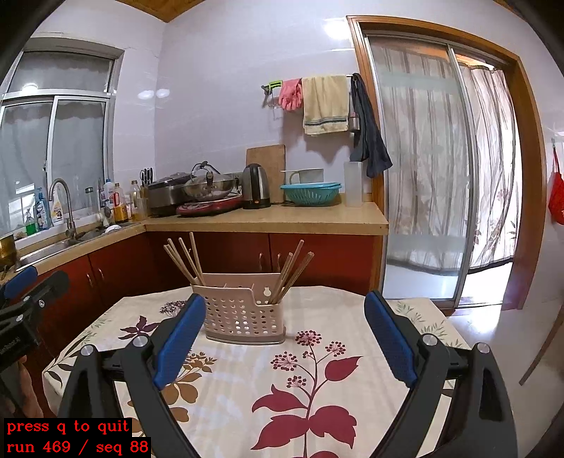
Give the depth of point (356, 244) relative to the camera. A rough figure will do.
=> 669 mm.
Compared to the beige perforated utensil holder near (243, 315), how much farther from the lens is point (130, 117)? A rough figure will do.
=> 813 mm.
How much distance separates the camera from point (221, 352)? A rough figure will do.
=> 397 mm.
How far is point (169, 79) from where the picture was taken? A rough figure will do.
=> 1300 mm.
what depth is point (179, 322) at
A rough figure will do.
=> 85 mm.
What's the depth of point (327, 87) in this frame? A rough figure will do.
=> 935 mm.
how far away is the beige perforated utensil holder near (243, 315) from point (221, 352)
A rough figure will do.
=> 104 mm.
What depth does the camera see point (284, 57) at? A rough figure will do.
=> 1019 mm.
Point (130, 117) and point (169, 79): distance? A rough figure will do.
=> 476 mm.
